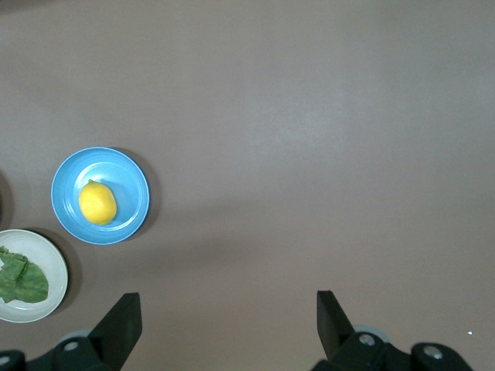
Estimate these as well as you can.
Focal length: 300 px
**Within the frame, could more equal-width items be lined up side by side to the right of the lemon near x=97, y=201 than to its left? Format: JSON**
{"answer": "yes"}

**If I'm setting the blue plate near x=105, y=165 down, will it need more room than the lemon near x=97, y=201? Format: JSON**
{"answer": "yes"}

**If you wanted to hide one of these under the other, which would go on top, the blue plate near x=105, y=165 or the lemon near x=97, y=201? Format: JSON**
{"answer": "the blue plate"}

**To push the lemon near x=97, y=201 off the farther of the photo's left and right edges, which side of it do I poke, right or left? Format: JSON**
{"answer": "left"}

